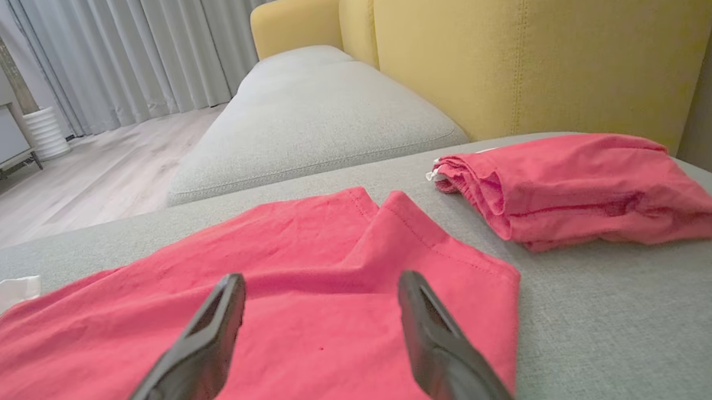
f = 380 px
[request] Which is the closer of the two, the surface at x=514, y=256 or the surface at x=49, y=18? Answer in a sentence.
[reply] The surface at x=514, y=256 is in front.
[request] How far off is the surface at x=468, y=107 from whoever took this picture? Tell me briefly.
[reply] 0.71 metres from the camera.
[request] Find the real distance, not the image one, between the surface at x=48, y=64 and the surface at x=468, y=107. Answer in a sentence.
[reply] It's about 4.00 metres.
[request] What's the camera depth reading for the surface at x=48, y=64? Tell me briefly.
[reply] Estimated at 3.22 metres.
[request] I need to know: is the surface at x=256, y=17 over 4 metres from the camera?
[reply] No
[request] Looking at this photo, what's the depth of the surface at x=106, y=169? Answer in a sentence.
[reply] That's 2.19 metres.
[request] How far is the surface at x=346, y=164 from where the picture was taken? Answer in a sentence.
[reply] It's roughly 0.63 metres from the lens.
